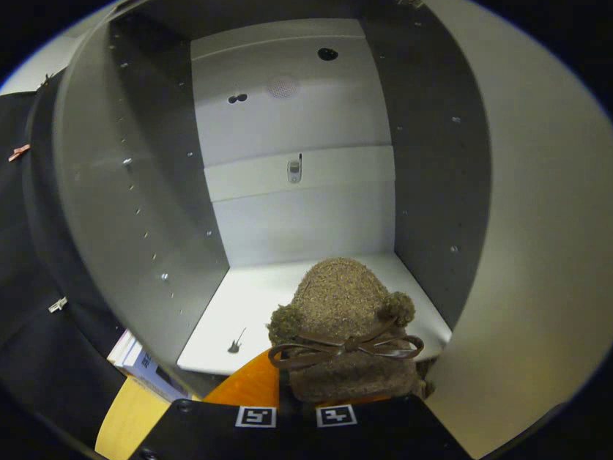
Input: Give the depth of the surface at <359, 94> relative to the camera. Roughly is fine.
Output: Around 36 centimetres.
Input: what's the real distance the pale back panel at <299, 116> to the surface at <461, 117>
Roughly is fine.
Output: About 28 centimetres, straight-line.
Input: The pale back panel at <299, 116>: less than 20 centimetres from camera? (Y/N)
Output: N.
